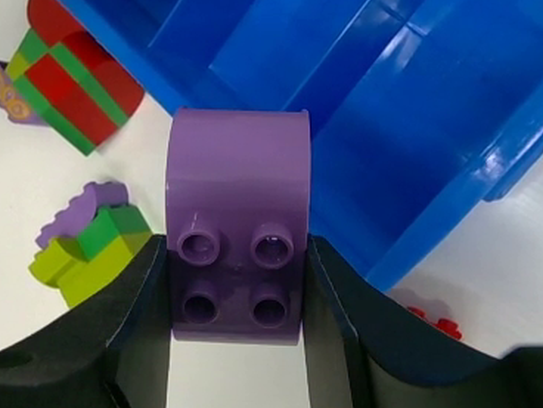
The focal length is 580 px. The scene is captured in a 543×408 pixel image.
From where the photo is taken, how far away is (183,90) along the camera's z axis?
27.8cm

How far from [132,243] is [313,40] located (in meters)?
0.162

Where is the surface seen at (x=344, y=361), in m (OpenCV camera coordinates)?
(0.010, 0.022, 0.083)

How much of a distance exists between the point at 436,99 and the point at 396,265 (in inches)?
4.23

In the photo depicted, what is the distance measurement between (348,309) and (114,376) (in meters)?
0.039

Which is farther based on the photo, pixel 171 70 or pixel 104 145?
pixel 104 145

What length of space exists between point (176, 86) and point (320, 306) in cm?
19.0

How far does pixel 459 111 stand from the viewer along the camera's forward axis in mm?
289

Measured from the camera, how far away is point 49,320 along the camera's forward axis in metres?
0.420

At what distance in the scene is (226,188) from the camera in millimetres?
127

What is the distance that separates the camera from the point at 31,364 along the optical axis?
7.1cm

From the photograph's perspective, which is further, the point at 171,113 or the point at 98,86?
the point at 98,86

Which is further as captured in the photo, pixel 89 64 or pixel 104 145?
pixel 104 145

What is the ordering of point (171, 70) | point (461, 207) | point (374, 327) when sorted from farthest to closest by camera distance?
point (171, 70), point (461, 207), point (374, 327)

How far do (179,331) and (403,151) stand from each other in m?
0.194

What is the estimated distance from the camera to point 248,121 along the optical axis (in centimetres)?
13.2

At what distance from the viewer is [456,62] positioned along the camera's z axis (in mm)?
289

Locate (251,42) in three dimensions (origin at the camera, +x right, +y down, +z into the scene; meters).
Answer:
(-0.012, -0.095, 0.336)

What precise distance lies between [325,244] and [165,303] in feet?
0.127

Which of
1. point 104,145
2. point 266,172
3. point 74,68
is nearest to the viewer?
point 266,172

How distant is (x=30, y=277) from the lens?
0.428 metres

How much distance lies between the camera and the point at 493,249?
0.945 ft

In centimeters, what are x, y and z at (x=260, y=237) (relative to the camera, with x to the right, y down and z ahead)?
(-0.3, 0.7, 12.7)
